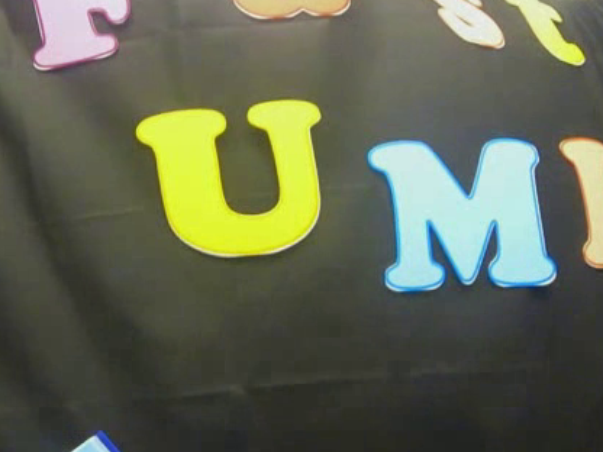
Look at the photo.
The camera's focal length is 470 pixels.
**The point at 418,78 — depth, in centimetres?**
85.2 centimetres

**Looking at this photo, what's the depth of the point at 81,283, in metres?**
0.728 metres

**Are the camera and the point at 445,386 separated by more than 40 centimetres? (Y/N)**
Y

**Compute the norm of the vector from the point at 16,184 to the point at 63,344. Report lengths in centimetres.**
33.8 centimetres

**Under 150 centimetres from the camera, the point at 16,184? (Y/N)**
Y

